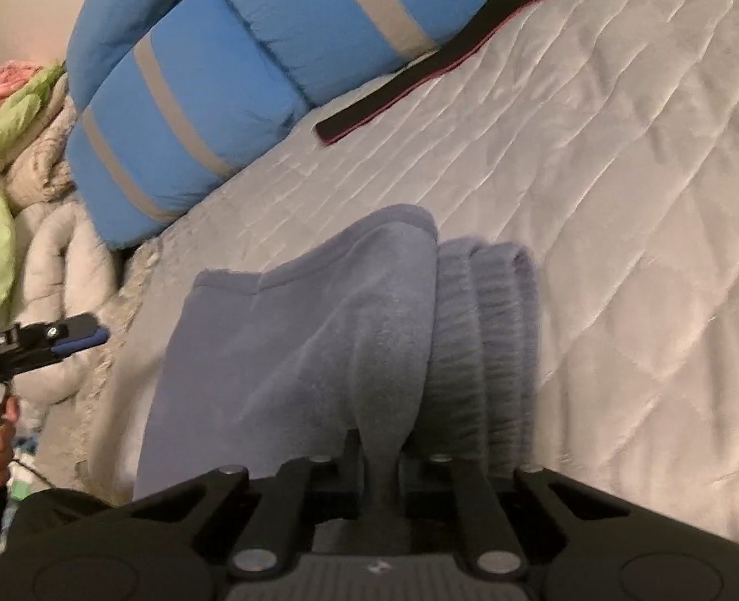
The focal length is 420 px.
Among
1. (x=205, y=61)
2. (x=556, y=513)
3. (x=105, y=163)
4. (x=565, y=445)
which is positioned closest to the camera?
(x=556, y=513)

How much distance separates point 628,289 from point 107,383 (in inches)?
30.01

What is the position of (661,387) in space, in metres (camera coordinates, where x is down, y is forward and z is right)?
(0.031, 0.133, 0.116)

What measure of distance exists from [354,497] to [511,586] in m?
0.044

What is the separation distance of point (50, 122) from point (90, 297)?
0.504 metres

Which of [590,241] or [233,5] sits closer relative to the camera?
[590,241]

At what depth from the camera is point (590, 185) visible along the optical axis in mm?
199

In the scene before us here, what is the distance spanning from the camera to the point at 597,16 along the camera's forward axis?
0.257 meters

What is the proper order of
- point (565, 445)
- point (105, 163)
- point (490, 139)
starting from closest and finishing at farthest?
point (565, 445) < point (490, 139) < point (105, 163)

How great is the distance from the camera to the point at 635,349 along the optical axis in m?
0.147

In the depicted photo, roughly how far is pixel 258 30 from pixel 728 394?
0.630m

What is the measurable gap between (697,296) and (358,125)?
408mm

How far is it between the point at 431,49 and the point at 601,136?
12.33 inches

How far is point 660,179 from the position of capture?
171 millimetres

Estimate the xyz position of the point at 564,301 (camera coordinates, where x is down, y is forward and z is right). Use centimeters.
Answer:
(-0.1, 17.8, 9.0)

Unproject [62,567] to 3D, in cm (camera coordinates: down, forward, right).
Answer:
(4.0, 4.1, -4.8)

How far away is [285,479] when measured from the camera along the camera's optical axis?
0.261 ft

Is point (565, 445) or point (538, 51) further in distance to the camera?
point (538, 51)

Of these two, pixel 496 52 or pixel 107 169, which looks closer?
pixel 496 52

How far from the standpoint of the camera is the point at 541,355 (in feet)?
0.569

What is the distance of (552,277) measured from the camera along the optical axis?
18.9cm

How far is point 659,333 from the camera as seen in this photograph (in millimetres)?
142

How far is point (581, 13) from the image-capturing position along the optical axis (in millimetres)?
271
